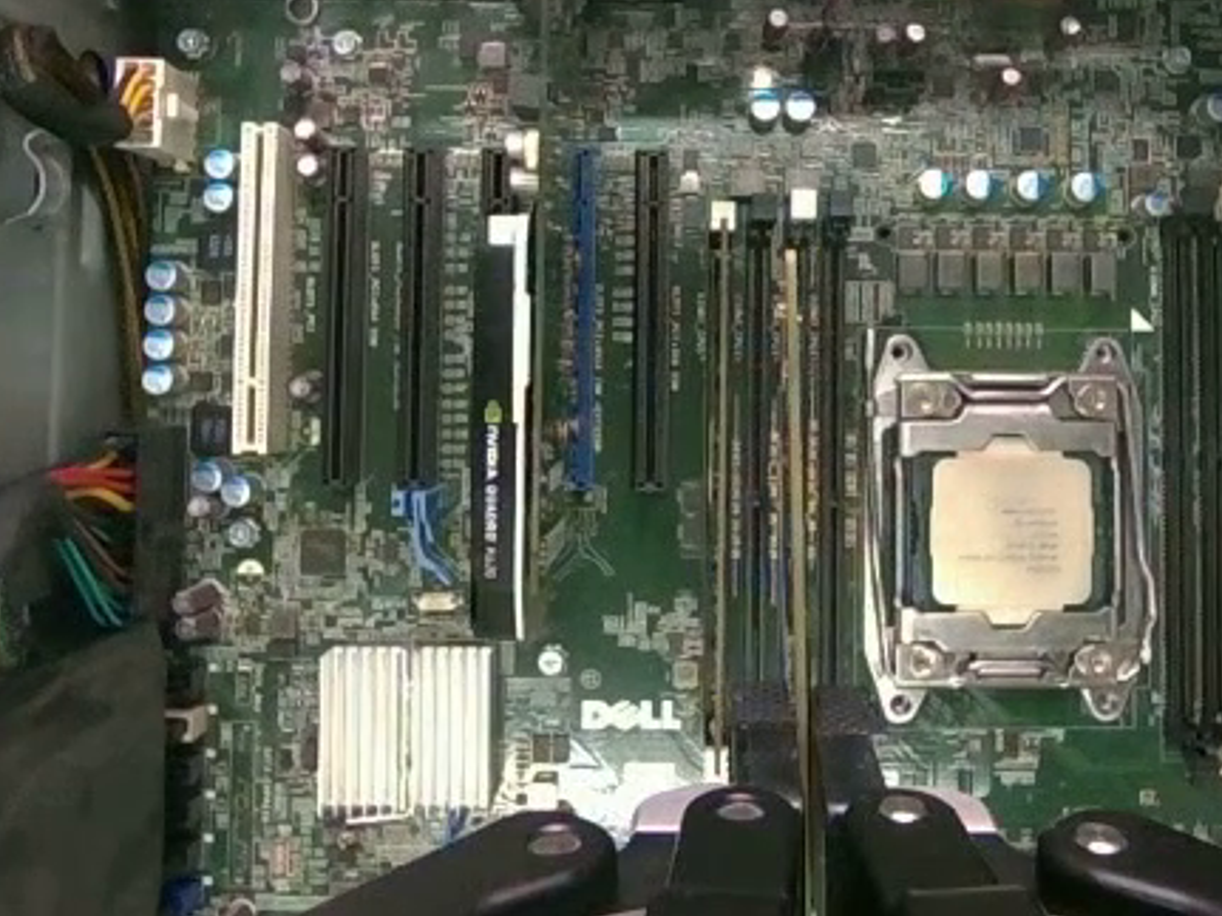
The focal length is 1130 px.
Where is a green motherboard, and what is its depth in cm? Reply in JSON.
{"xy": [905, 146], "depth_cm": 30.7}
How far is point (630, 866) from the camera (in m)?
0.108
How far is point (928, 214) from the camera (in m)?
0.306
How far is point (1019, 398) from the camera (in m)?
0.300
